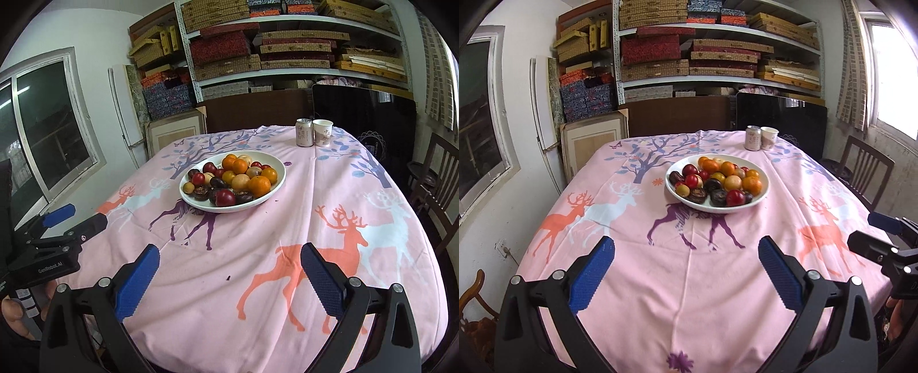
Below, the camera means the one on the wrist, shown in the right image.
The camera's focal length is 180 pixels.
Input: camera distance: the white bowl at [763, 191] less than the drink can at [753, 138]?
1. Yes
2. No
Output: 1
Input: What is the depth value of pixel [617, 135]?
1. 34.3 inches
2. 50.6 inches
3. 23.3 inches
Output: 2
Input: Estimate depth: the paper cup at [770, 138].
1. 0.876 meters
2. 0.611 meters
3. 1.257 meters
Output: 2
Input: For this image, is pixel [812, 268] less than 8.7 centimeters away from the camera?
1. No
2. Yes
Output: 1
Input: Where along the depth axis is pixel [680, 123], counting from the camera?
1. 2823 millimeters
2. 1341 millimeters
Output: 2
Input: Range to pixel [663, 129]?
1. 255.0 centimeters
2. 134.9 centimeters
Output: 2
